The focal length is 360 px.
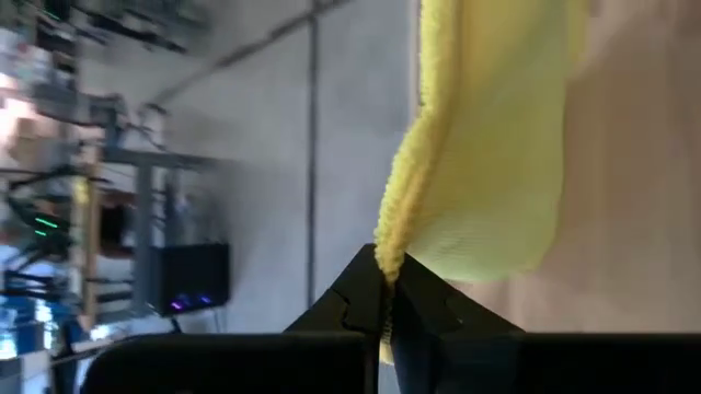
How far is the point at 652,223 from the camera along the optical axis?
313mm

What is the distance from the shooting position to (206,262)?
249.9cm

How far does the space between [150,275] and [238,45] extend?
5.660ft

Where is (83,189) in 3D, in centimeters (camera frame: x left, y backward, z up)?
(174.5, -227.2, 6.7)

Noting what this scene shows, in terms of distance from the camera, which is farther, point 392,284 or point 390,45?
point 390,45

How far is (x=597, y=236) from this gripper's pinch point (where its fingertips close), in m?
0.33

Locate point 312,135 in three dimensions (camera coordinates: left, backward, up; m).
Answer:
(0.223, -1.957, 0.358)

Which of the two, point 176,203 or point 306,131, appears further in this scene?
point 176,203

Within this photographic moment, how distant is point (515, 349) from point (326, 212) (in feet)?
6.05

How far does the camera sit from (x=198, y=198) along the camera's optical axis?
2.90 metres

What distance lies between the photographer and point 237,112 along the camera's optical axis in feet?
8.43

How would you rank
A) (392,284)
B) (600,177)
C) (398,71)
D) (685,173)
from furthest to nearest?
1. (398,71)
2. (600,177)
3. (685,173)
4. (392,284)

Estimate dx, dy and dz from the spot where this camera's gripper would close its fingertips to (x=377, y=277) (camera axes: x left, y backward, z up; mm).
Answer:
(5, 29, 1)

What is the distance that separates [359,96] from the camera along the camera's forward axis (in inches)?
67.03

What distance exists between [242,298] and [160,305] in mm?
517

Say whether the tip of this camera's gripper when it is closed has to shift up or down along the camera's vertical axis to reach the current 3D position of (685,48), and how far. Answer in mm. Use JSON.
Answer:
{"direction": "up", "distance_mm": 148}

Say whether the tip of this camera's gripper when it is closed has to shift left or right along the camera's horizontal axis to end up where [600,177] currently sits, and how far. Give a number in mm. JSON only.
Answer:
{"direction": "right", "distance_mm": 229}

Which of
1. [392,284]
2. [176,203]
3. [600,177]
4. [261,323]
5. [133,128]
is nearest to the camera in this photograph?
[392,284]

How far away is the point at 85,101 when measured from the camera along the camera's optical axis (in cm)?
309.2

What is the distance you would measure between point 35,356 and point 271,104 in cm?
245.7

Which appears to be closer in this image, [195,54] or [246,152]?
[246,152]

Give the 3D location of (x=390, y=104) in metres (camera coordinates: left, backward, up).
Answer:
(-0.165, -1.570, 0.424)

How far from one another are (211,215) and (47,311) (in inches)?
50.80

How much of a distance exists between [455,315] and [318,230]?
1.88m

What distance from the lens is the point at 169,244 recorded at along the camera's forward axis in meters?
2.63

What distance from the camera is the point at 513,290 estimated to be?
1.303 ft

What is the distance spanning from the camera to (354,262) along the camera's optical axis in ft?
0.30
